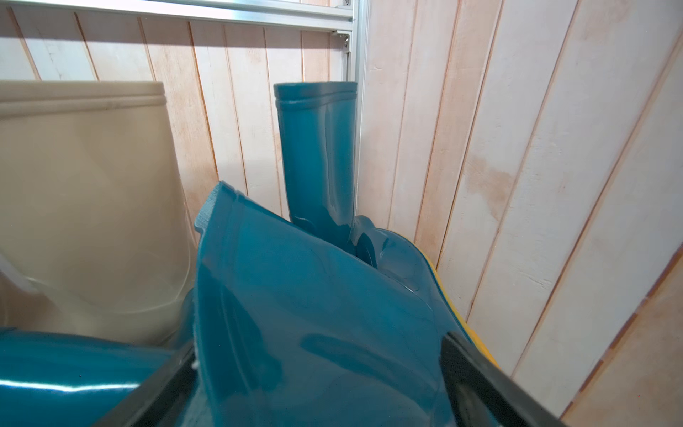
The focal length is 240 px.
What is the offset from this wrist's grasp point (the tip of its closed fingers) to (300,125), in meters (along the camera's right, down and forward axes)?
(-0.025, -0.120, 0.113)

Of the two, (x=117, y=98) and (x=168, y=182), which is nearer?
(x=117, y=98)

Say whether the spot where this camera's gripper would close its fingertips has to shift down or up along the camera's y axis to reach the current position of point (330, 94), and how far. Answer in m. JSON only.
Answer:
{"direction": "up", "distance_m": 0.156}

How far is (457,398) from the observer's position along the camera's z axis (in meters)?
0.084

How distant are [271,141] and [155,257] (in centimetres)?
31.0

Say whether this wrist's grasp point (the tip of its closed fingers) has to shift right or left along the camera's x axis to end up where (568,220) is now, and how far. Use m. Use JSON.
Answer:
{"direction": "right", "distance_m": 0.228}

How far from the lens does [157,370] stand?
74 mm

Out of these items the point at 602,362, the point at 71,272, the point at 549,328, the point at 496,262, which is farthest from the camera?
the point at 496,262

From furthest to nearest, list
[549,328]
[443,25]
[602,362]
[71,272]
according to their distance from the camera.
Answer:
[443,25], [549,328], [602,362], [71,272]

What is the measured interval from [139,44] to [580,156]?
570 mm

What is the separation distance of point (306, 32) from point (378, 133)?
0.215m

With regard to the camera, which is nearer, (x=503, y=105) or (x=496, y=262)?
(x=503, y=105)

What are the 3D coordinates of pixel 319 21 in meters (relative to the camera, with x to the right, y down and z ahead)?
(-0.014, -0.309, 0.419)

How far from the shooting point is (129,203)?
0.205m

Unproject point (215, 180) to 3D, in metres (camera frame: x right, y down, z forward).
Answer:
(-0.223, -0.056, 0.475)

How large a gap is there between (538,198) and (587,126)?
0.226 feet

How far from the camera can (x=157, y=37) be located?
0.370 meters

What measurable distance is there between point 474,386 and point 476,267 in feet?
0.954

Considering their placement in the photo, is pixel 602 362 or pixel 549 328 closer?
pixel 602 362

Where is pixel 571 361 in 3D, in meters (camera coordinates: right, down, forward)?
(0.244, 0.140, 0.238)

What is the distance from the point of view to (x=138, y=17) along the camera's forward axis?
342mm

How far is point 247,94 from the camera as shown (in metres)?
0.441

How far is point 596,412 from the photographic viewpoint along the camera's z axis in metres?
0.225

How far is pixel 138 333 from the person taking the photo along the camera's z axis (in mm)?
238

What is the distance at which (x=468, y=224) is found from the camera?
0.325 meters

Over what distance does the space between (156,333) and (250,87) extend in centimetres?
38.3

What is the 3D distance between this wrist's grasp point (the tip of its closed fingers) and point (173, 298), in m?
0.244
